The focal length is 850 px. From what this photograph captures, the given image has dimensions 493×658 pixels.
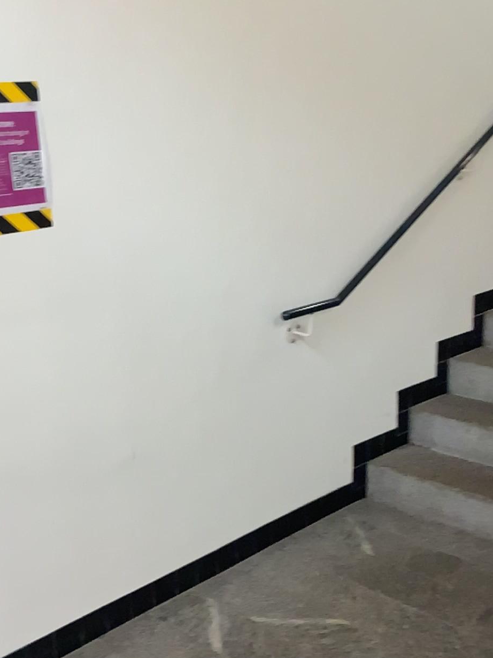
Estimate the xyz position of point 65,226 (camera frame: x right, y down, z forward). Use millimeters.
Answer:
(-496, -281, 2328)

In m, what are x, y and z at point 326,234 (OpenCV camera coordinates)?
(0.29, -0.35, 3.17)

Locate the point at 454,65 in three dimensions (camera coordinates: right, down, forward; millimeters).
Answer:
(852, -1080, 3622)

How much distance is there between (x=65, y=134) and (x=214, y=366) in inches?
36.4

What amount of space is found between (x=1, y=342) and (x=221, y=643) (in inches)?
44.6

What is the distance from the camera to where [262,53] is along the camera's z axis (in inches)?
110

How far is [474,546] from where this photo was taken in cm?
312

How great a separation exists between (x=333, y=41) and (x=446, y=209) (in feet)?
3.38

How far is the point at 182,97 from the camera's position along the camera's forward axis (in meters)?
2.57

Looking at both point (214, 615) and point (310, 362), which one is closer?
point (214, 615)

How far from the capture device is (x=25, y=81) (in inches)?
85.4

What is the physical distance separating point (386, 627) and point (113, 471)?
97 centimetres

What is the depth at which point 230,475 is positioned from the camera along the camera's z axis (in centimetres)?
297

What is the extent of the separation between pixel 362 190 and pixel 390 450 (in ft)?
3.58

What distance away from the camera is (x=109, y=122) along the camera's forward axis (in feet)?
7.84

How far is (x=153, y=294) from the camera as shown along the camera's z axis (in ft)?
8.52

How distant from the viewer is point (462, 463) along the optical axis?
11.3 feet

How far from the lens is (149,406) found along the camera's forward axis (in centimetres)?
265

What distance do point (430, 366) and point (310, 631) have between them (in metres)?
1.60
